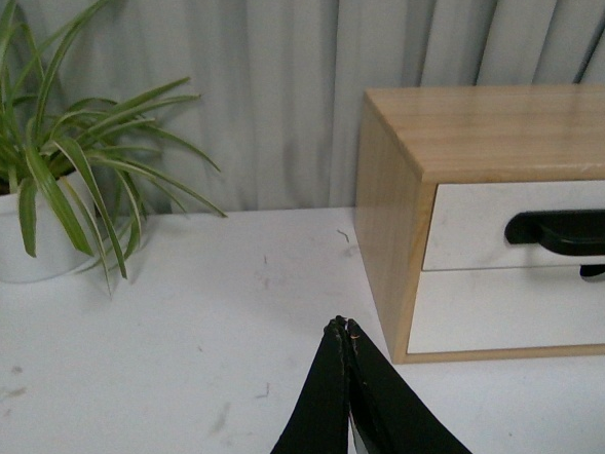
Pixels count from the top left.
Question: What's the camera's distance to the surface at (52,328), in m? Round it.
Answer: The range from the camera to the surface at (52,328) is 0.45 m.

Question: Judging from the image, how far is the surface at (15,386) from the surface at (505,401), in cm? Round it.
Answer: Taking depth into account, the surface at (15,386) and the surface at (505,401) are 46 cm apart.

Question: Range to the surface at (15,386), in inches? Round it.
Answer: Along the camera's viewing axis, the surface at (15,386) is 15 in out.

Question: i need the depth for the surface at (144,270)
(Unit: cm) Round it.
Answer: Relative to the camera, the surface at (144,270) sits at a depth of 54 cm.

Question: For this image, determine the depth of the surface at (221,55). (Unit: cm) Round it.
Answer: Relative to the camera, the surface at (221,55) sits at a depth of 54 cm.

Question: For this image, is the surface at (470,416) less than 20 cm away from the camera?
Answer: no

